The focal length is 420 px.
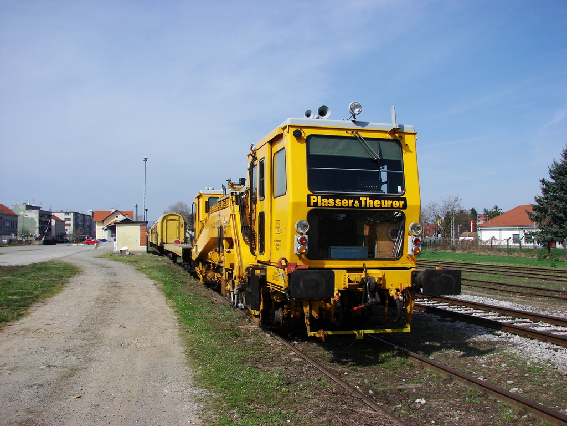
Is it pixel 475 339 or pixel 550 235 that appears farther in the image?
pixel 550 235

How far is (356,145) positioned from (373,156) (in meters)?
0.31

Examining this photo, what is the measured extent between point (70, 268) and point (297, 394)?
733 inches

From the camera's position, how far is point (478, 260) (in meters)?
27.0

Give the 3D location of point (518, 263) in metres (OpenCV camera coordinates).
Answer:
(13.60, 2.93, 24.30)

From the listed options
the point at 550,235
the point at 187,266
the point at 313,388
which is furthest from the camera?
the point at 550,235

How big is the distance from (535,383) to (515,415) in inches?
45.5

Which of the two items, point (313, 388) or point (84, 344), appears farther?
point (84, 344)

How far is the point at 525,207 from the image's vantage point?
65625mm

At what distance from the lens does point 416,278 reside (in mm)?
5992

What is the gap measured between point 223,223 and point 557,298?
361 inches

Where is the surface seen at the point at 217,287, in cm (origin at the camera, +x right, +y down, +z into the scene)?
(-204, 228, 1295)

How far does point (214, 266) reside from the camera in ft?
41.5

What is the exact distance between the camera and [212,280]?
1345cm

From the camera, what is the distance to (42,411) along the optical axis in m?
4.24

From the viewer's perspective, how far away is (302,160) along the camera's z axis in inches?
238

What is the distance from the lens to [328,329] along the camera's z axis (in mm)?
7344

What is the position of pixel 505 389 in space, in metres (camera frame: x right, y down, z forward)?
(2.59, 2.05, 4.91)

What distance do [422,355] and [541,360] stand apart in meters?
1.63

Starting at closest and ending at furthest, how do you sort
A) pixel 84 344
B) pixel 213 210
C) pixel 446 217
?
pixel 84 344 → pixel 213 210 → pixel 446 217

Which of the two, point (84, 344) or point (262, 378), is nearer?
point (262, 378)

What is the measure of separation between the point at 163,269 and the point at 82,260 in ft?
28.8

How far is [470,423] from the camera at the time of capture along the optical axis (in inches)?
161
